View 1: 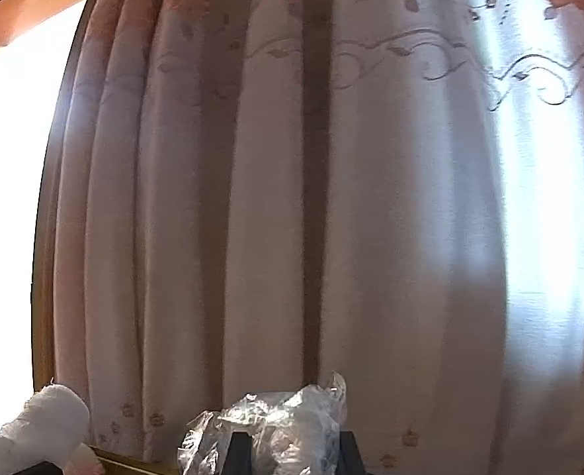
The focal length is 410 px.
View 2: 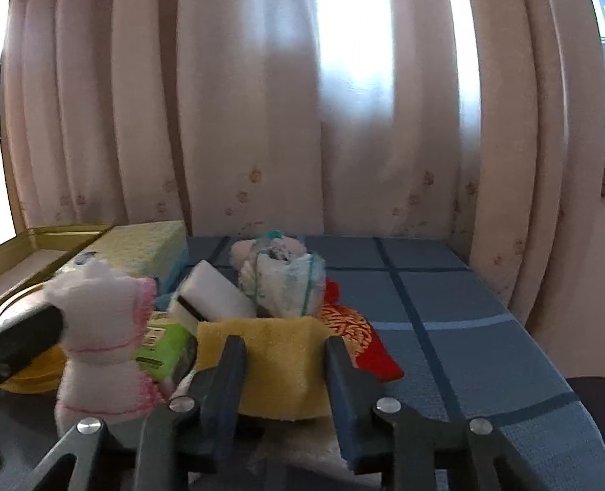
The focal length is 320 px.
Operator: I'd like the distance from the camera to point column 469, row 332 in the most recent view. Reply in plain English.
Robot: Maybe 23.1 centimetres.
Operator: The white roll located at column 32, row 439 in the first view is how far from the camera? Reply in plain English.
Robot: The white roll located at column 32, row 439 in the first view sits about 13.3 centimetres away.
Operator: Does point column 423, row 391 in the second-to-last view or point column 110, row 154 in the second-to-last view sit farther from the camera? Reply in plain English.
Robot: The more distant is point column 110, row 154 in the second-to-last view.
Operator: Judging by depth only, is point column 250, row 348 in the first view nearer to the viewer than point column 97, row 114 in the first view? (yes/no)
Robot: yes
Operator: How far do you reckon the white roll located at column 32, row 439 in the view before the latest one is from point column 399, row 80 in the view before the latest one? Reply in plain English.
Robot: Just about 42.4 centimetres.
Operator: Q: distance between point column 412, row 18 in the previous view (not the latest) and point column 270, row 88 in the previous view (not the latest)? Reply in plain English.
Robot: Around 17.7 centimetres, point to point.
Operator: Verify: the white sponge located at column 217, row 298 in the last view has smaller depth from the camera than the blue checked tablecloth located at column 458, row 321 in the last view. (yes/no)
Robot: yes
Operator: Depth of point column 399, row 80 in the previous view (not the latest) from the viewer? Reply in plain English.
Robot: Estimated at 39.6 centimetres.
